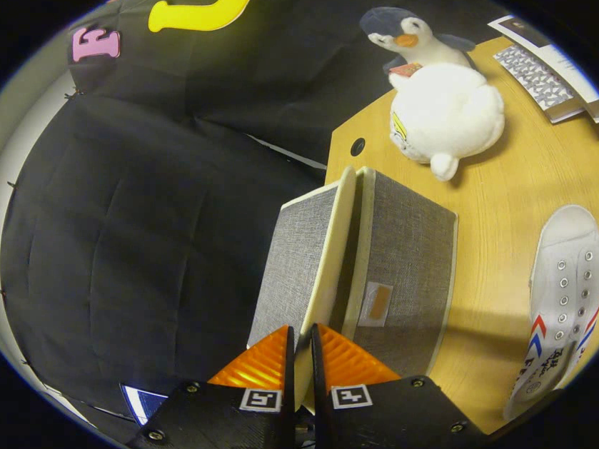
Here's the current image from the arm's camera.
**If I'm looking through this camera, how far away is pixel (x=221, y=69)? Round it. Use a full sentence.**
Pixel (x=221, y=69) lies at roughly 56 cm from the camera.

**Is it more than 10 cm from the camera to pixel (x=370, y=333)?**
yes

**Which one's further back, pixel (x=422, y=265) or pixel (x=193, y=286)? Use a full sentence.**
Between pixel (x=422, y=265) and pixel (x=193, y=286), the greater distance from the camera belongs to pixel (x=193, y=286).

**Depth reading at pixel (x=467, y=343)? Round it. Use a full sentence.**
From the lens, pixel (x=467, y=343) is about 19 cm away.

